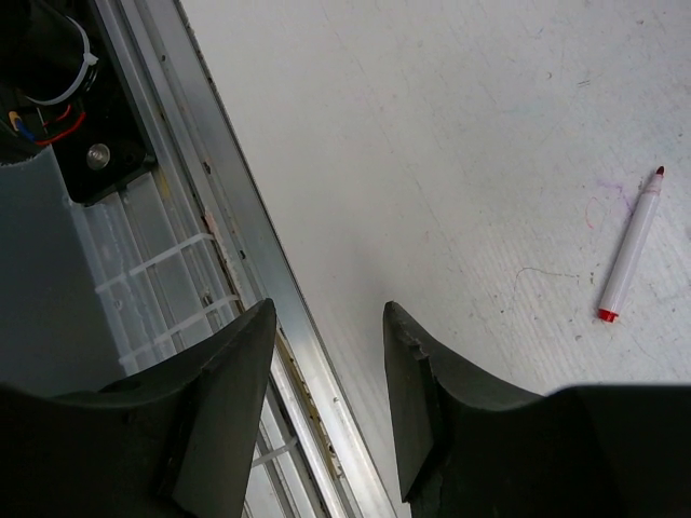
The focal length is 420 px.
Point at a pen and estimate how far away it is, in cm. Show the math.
Position in the image: (637, 232)
Edge pixels: (605, 321), (662, 166)
Size in pixels = √((662 − 605)² + (321 − 166)²) = 165 px
True size ≈ 9.0 cm
Distance = focal length × true size ÷ size in pixels = 420 × 9.0 ÷ 165 = 22.9 cm
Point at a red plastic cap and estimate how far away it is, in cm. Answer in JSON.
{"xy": [603, 313], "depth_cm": 22.4}
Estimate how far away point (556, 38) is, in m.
0.247
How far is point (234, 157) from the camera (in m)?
0.296
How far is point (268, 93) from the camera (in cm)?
28.5
